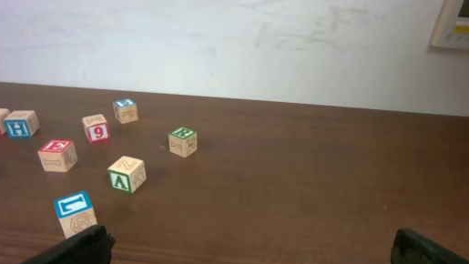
To be level with the pale tan block near [127, 175], the gripper must still advance 0.22 meters.
Only counting the approach direction, the blue-sided block near [73, 203] is forward of the fingertip plane by 0.17 meters.
With respect to the gripper tips, the lateral displacement of the blue-sided block near [73, 203] is 0.18 meters left.
The lateral move that lines the hand up with the pale tan block near [127, 175] is 0.14 meters left.
